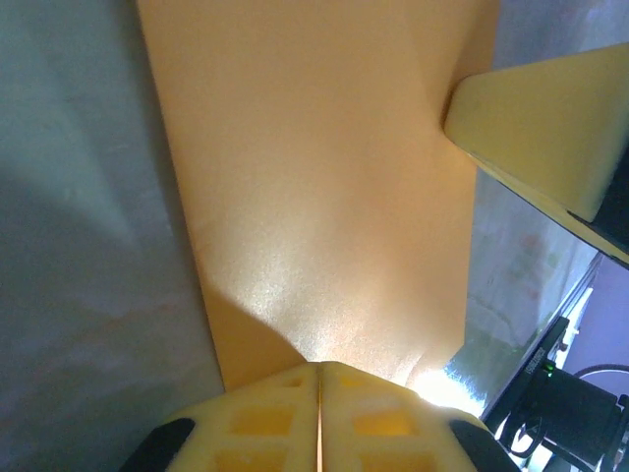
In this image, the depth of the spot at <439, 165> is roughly 106 mm.
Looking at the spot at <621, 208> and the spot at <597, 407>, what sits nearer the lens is the spot at <621, 208>.
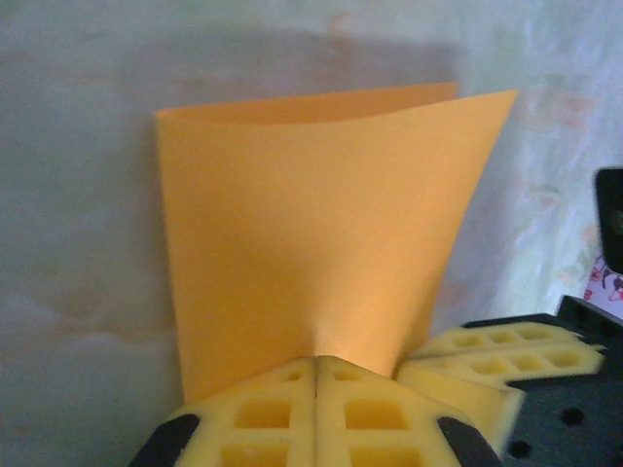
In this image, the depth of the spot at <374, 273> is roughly 101 mm.
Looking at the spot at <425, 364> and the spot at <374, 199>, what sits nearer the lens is the spot at <374, 199>.
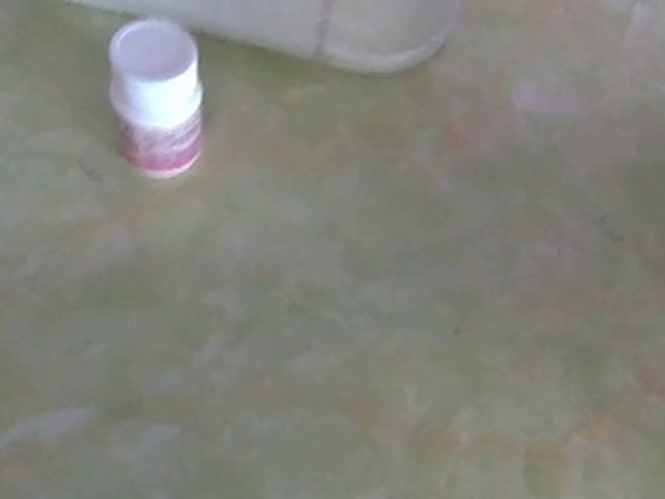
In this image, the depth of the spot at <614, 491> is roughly 268 mm.
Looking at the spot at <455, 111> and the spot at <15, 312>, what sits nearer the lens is the spot at <15, 312>.
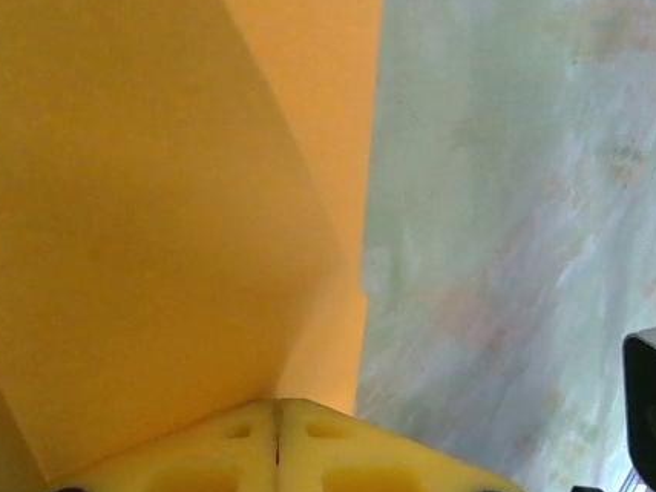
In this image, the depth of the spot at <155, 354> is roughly 72 mm.
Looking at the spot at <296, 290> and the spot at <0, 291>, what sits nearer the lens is the spot at <0, 291>.
